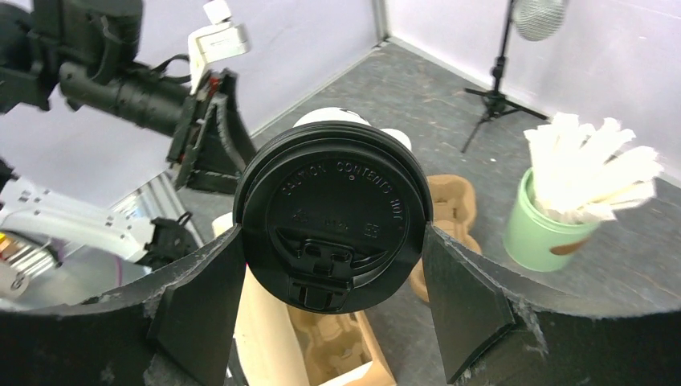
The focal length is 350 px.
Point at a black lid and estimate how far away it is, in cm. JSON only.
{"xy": [334, 207], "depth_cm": 14.2}
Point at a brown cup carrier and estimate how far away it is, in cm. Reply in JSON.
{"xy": [452, 192], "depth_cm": 60.8}
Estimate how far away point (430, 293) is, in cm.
13.4
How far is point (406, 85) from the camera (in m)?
0.86
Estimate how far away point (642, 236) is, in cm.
55.0
